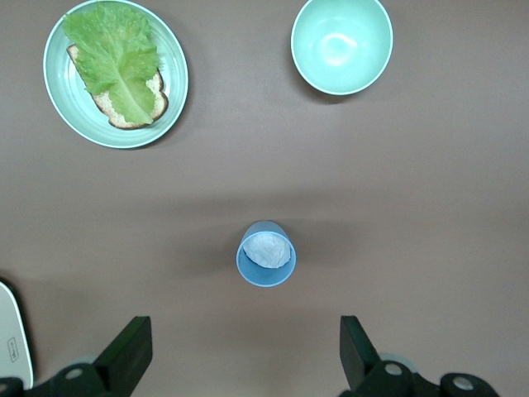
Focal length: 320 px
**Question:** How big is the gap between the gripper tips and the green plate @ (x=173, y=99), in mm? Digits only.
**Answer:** 399

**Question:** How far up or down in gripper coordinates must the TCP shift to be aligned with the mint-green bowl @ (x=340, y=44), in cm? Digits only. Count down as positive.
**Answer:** -26.5

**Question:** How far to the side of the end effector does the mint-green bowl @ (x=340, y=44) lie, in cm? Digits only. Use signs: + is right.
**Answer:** 11.7

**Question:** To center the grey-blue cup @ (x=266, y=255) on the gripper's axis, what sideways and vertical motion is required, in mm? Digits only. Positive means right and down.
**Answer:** [9, 46]

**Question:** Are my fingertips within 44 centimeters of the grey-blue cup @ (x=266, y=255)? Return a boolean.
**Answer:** true

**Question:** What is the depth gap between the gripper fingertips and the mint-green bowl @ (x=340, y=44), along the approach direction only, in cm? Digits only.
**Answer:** 32.5

